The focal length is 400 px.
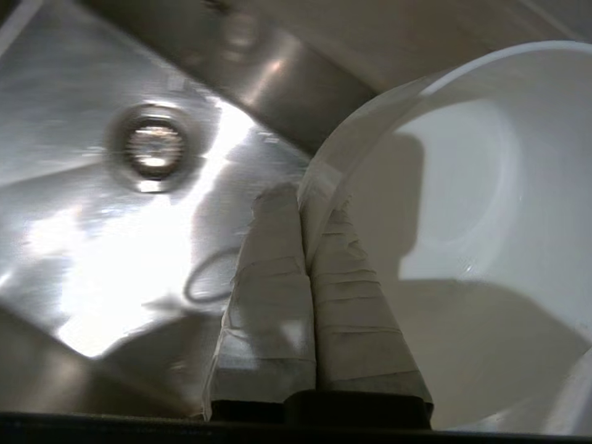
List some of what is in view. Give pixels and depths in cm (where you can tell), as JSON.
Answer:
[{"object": "white bowl", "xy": [513, 184]}, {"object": "steel sink", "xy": [19, 155], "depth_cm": 47.3}]

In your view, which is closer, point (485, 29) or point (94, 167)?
point (485, 29)

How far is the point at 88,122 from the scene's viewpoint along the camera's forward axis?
0.493m

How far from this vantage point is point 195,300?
1.668 feet

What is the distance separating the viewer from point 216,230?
516 millimetres

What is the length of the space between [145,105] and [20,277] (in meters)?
0.269

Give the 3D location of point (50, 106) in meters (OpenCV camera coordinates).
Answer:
(-0.318, -0.149, 0.484)

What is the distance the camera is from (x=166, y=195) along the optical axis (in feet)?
1.673

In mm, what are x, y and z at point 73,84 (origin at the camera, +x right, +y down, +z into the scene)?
(-291, -180, 490)

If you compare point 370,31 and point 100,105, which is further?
point 100,105

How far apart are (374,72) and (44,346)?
0.470m

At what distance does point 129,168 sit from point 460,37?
1.311 ft

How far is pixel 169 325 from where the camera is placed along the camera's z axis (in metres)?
0.502

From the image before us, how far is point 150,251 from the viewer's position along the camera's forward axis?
500mm

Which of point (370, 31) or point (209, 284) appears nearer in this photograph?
point (370, 31)

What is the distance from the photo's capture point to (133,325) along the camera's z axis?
0.489 metres

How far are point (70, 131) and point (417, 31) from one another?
0.423 metres

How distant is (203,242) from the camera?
0.512 metres
